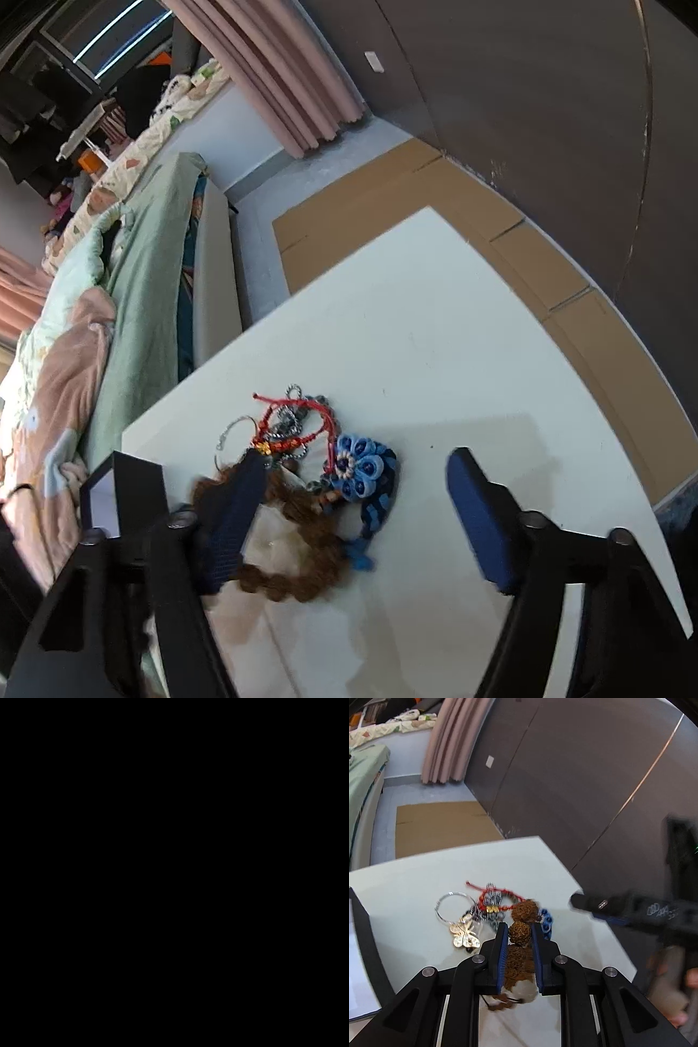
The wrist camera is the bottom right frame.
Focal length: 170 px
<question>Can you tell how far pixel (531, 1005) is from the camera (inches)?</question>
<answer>about 5.7in</answer>
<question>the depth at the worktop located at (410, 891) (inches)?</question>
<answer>about 6.9in</answer>
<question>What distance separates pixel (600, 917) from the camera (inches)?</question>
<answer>about 5.1in</answer>
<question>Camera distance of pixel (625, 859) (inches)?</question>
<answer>about 20.9in</answer>
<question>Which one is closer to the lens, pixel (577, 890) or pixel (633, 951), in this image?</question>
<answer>pixel (577, 890)</answer>
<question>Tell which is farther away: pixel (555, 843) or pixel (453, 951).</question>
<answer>pixel (555, 843)</answer>
